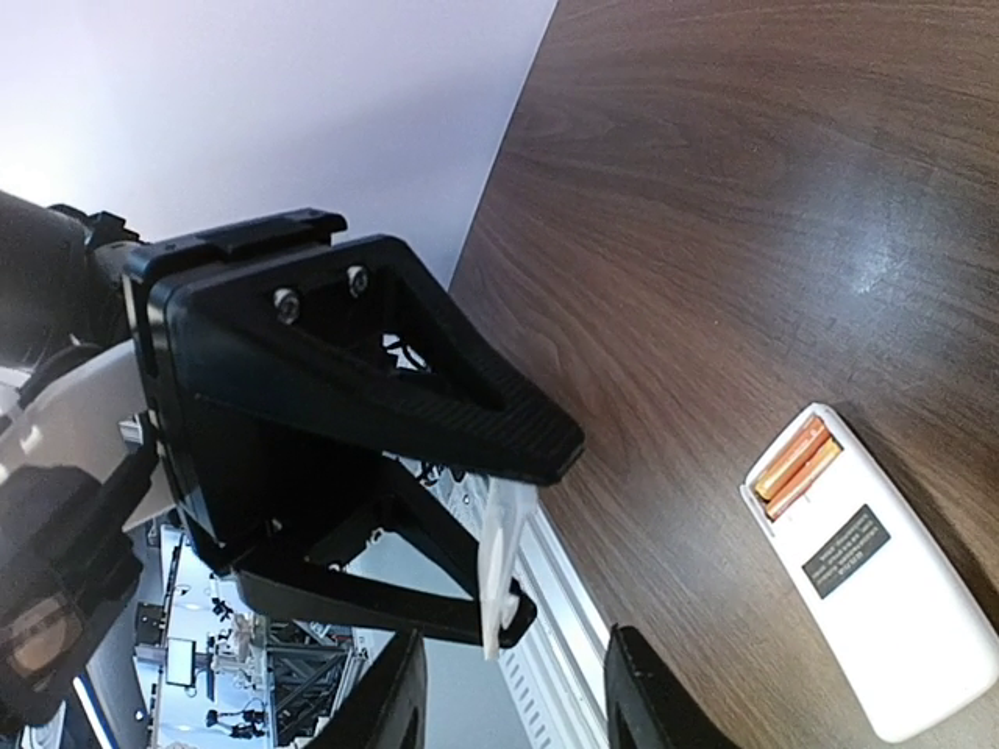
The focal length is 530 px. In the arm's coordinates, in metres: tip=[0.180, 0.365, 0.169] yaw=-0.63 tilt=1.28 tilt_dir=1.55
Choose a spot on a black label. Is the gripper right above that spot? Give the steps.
Black label: at (862, 537)
Going straight down, the gripper lands at: (856, 603)
Error right in the picture ≈ 0.007 m
Error up in the picture ≈ 0.023 m
Picture right, in the arm's axes = (cos(yaw), sin(yaw)) = (cos(-0.63), sin(-0.63)) = (0.808, -0.589)
Picture up, in the arm's axes = (-sin(yaw), cos(yaw)) = (0.589, 0.808)
Move = error right × picture right + error up × picture up = 0.007 × (0.808, -0.589) + 0.023 × (0.589, 0.808) = (0.019, 0.014) m
Target = tip + move = (0.180, 0.365) + (0.019, 0.014) = (0.199, 0.379) m
Distance to move = √(0.019² + 0.014²) = 0.024 m
Lined up (within 0.02 m)? 0.024 ≥ 0.02, so no
